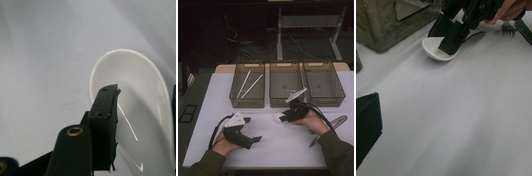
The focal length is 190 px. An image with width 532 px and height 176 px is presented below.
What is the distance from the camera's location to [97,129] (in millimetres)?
69

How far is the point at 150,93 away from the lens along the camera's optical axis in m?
0.095

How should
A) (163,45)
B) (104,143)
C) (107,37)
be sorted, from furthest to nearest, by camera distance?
(107,37)
(163,45)
(104,143)

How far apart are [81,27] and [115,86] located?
3.15 inches

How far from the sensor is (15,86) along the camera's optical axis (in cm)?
15.8

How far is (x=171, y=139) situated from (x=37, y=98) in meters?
0.098

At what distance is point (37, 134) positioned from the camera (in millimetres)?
136

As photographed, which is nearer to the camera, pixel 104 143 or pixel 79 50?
pixel 104 143

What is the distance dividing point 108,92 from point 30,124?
74 millimetres

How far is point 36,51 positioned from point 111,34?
62mm

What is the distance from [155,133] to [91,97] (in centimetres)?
4.4

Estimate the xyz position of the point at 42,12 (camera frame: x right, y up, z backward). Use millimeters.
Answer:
(-39, 66, -179)

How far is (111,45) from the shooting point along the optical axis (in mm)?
139

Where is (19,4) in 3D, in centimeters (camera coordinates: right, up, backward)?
(-6.2, 7.7, -19.4)

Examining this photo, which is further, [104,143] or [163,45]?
[163,45]

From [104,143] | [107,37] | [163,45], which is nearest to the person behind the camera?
[104,143]

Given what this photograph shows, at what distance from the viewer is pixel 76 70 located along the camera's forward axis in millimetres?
142

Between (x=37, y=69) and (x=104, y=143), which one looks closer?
(x=104, y=143)

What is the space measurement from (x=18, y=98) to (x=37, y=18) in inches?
2.88

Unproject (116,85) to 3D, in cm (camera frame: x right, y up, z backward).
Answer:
(1.4, 0.1, -9.6)

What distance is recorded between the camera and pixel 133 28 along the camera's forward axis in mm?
137

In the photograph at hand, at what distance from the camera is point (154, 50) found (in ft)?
0.407

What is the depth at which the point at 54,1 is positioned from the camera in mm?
178
